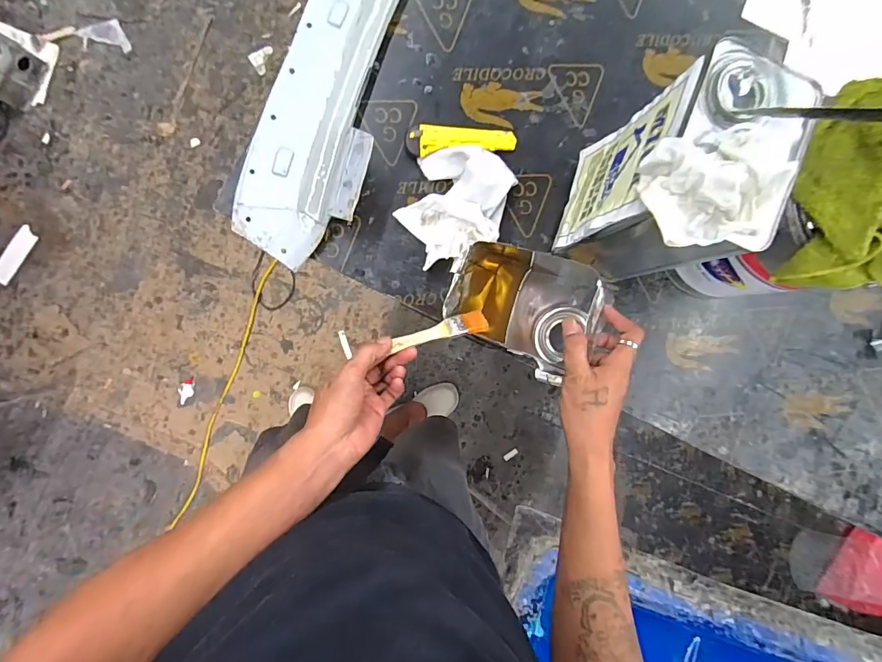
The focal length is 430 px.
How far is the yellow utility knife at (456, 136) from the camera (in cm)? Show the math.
Edge pixels: (405, 141), (517, 141)
Actual size across the view: about 14.5 cm
Size in the image = 517 - 405 = 112 px
Depth = focal length * actual size / size in the image = 430 * 14.5 / 112 = 55.7 cm
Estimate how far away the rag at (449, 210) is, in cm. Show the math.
Edge pixels: (400, 224), (513, 173)
Actual size across the view: about 15.8 cm
Size in the image = sqrt((513 - 400)^2 + (224 - 173)^2) = 124 px
Depth = focal length * actual size / size in the image = 430 * 15.8 / 124 = 54.8 cm
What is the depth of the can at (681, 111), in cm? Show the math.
Edge pixels: (731, 36), (651, 273)
Actual size across the view: about 27.4 cm
Size in the image = sqrt((731 - 651)^2 + (273 - 36)^2) = 250 px
Depth = focal length * actual size / size in the image = 430 * 27.4 / 250 = 47.1 cm
